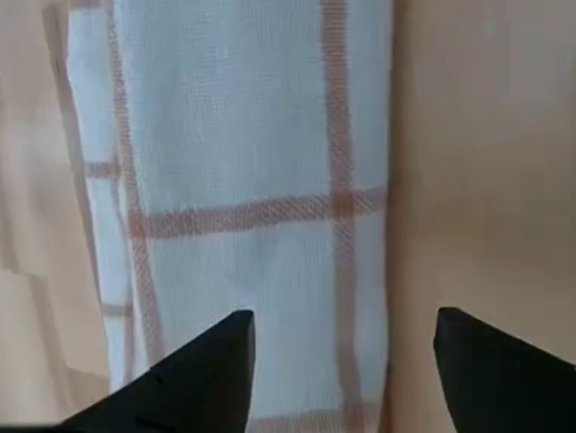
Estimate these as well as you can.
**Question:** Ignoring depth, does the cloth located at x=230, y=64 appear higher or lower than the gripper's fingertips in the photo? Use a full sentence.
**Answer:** In the photo, the cloth located at x=230, y=64 appears higher than the gripper's fingertips.

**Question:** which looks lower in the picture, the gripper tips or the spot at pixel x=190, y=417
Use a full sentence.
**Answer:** In the picture, the spot at pixel x=190, y=417 appears lower than the gripper tips.

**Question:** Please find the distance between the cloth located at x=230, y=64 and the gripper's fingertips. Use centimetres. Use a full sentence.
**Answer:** The cloth located at x=230, y=64 lies roughly 8.7 centimetres from the fingertips.

